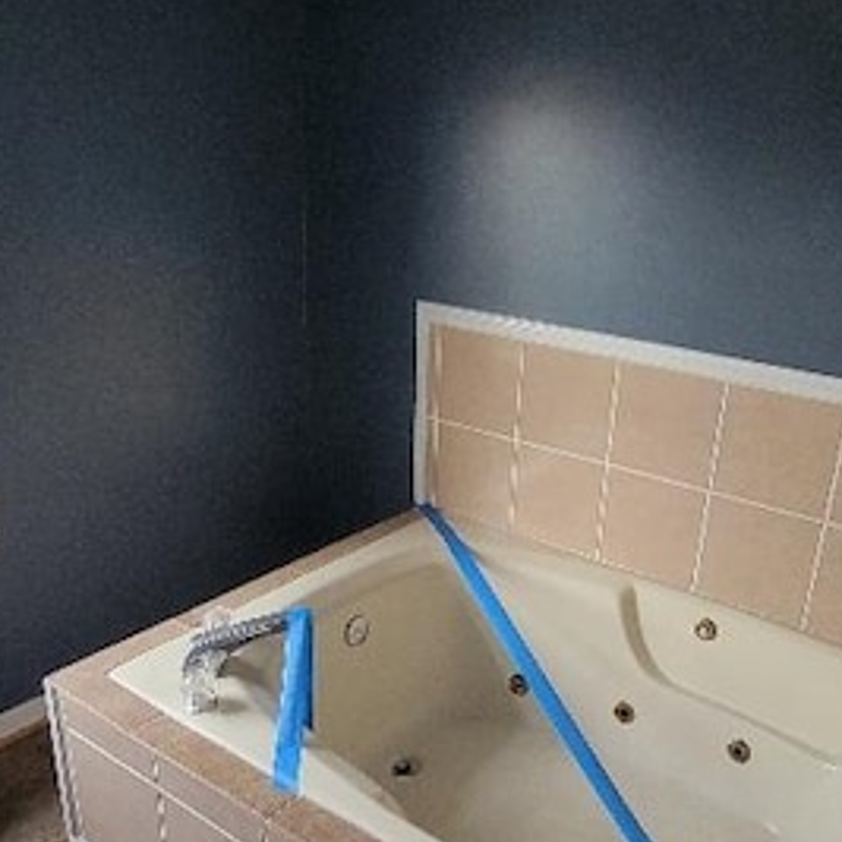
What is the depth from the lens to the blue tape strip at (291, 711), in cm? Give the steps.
Edge pixels: (303, 607), (288, 792)
True span across the view: about 34.8 cm
Span in the image = sqrt((303 - 288)^2 + (792 - 607)^2) = 186 px
Focal length: about 810 px
Depth = focal length * true span / span in the image = 810 * 34.8 / 186 = 151.5 cm
